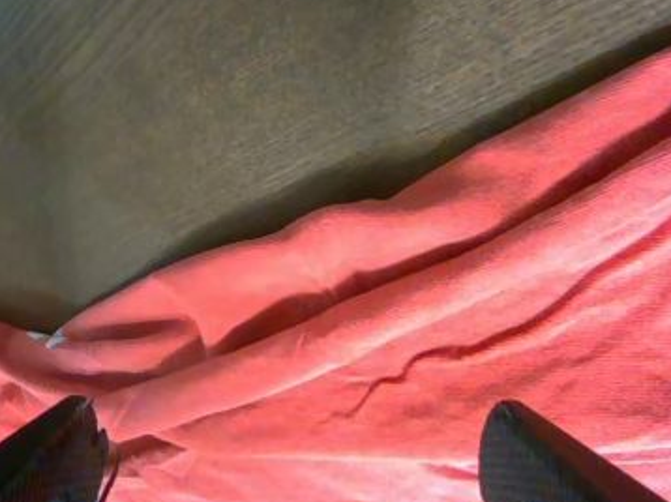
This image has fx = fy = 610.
The Euclidean distance from the gripper fingertips to the fabric near <626, 274> is 10.3 cm.
